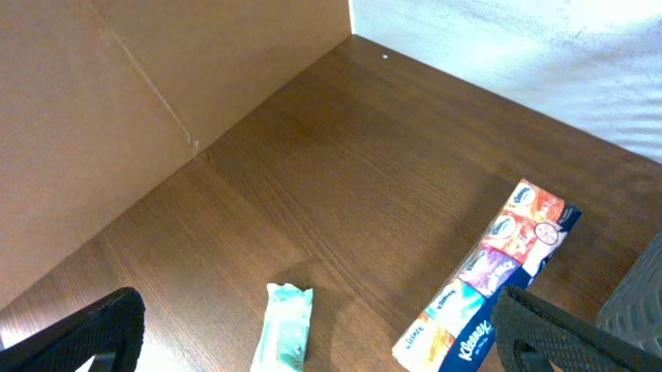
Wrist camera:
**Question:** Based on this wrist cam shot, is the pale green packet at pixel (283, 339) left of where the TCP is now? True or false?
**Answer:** True.

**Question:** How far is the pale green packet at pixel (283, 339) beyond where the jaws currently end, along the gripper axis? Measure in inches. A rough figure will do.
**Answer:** Around 8 inches forward.

